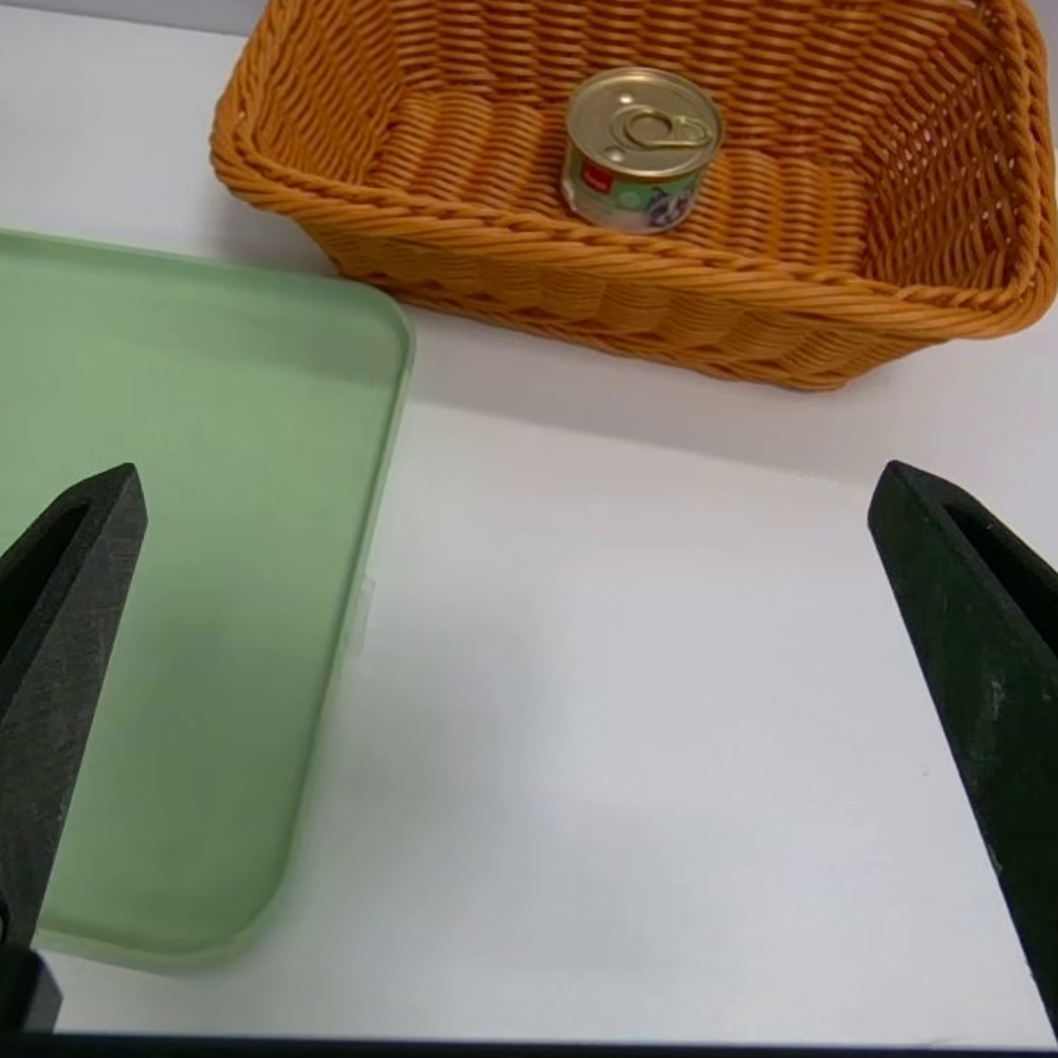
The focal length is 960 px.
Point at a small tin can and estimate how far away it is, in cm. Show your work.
Pixel: (639, 119)
Edge pixels: (567, 144), (715, 156)
Apparent size = √((715 − 567)² + (156 − 144)²) = 148 px
Physical size ≈ 6.1 cm
Depth = focal length × physical size ÷ apparent size = 960 × 6.1 ÷ 148 = 39.6 cm
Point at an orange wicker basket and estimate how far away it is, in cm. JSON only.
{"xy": [867, 240], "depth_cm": 41.6}
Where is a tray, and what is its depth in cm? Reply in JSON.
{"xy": [103, 354], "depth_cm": 39.8}
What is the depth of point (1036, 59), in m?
0.36
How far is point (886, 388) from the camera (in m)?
0.40
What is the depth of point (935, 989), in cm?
29.0
